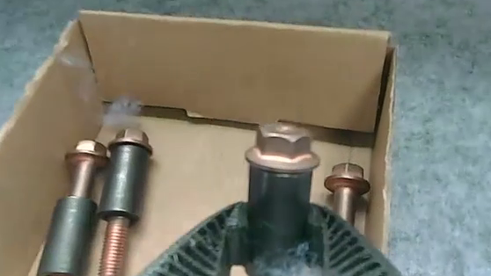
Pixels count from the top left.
Q1. What is the maximum extent of the dark cylindrical metal sleeve at (73, 220), in inches?
A1. 1.3 in

Q2. Need depth of the copper bolt at (347, 182) from the camera. Report lengths in inches.
A2. 6.9 in

